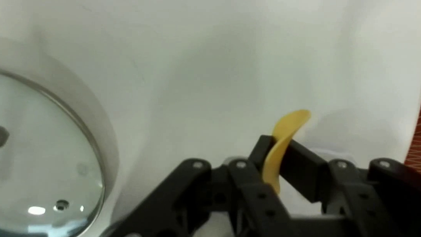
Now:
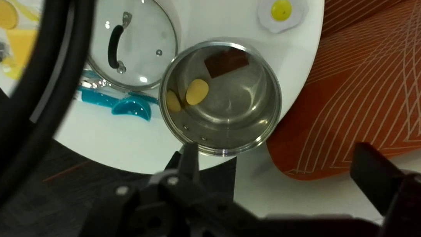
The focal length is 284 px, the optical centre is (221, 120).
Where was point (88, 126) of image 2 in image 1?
out of view
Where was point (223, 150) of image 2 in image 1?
out of view
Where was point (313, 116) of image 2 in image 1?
out of view
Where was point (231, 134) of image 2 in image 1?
out of view
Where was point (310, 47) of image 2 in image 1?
out of view
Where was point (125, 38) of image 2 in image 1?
out of view
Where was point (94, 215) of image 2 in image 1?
on the gripper
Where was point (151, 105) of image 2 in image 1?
out of view
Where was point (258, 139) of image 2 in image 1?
out of view
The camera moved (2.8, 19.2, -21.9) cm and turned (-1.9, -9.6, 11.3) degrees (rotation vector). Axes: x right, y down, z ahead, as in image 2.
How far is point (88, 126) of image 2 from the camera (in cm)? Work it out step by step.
In image 1: out of view, so can't triangulate
Estimated depth ≈ 55.9 cm
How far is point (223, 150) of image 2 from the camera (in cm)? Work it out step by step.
In image 1: out of view, so can't triangulate
Estimated depth ≈ 44.6 cm
